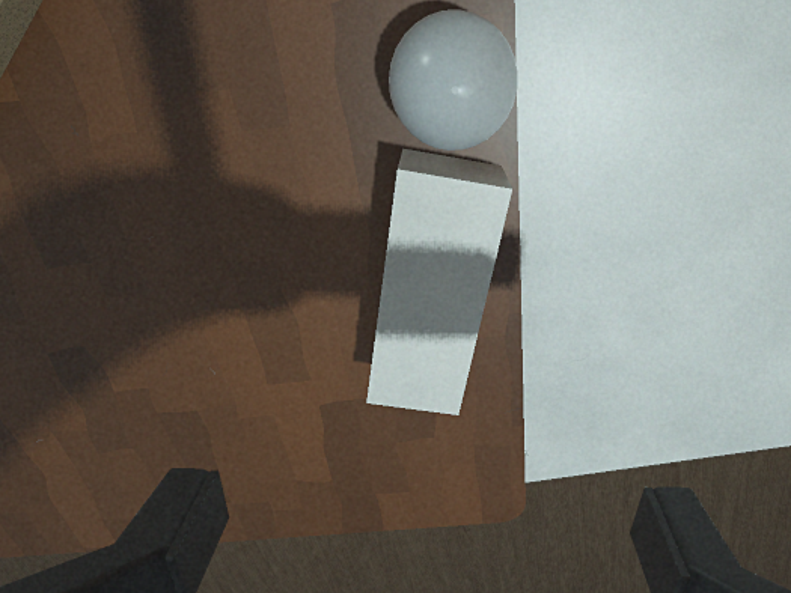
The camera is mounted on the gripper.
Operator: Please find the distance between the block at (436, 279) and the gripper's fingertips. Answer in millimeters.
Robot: 100 millimeters in a straight line.
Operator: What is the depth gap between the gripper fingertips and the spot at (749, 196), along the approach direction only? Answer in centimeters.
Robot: Looks like 14.0 centimeters.
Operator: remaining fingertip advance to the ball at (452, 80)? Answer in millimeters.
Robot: Still 94 millimeters.
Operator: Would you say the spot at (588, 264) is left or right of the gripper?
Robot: Right, as far as I can tell.
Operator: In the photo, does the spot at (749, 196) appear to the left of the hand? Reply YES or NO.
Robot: NO.
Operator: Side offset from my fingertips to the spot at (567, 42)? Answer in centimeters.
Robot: 4.6 centimeters right, more or less.
